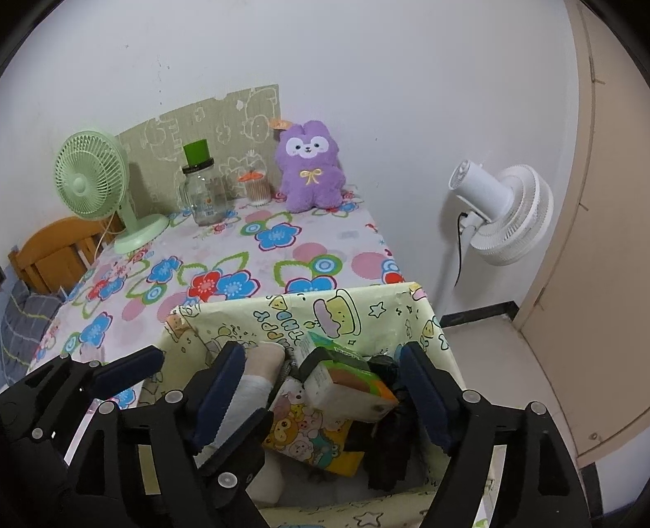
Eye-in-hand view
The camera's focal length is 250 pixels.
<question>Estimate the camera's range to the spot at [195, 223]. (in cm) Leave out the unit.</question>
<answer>51.4</answer>
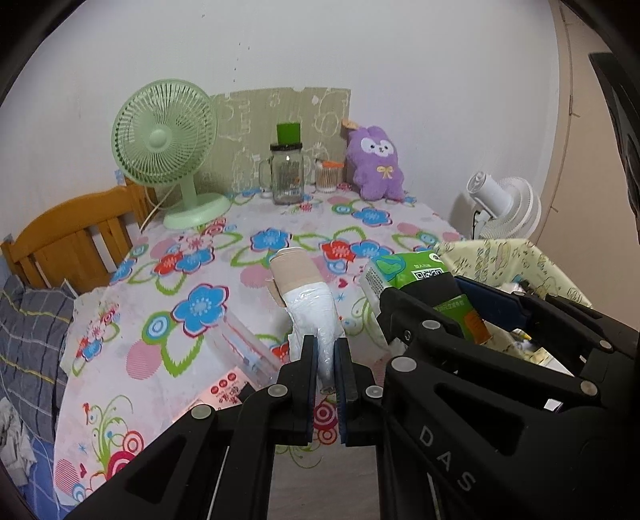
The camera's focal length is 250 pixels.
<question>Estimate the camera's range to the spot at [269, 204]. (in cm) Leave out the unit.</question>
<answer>54.8</answer>
